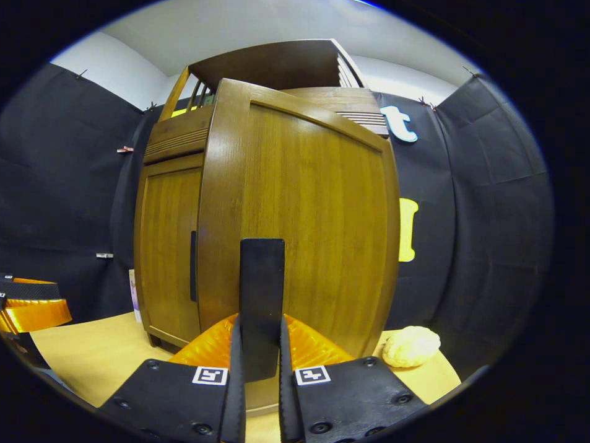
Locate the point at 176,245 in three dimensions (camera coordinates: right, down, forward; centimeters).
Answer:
(-23.7, 5.5, 34.4)

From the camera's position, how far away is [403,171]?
0.851 meters

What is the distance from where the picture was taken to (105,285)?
638mm

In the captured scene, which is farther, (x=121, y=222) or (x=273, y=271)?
(x=121, y=222)

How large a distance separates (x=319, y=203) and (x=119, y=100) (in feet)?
4.345

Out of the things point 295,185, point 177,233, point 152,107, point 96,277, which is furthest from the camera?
point 152,107

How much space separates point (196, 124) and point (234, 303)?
0.424 meters

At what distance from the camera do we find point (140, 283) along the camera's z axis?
0.352 meters

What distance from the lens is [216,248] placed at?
0.157 metres

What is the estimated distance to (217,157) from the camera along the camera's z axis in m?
0.154

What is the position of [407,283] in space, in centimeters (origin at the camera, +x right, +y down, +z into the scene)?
(57.5, 33.4, 83.3)

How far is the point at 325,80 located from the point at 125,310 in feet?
5.582

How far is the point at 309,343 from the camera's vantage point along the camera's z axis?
95 millimetres

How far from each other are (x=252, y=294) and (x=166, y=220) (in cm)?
34.4

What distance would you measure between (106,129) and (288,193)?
1177 mm

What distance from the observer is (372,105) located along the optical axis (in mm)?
307

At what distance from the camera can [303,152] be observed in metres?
0.203

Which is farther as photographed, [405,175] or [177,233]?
[405,175]

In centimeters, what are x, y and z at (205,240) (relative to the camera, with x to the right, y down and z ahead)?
(-7.4, 1.8, 15.4)

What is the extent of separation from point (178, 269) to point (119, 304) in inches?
36.74

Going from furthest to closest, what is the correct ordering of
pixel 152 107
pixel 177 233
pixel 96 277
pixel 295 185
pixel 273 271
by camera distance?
pixel 152 107
pixel 96 277
pixel 177 233
pixel 295 185
pixel 273 271

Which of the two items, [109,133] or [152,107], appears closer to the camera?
[109,133]

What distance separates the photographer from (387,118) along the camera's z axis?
86.4cm
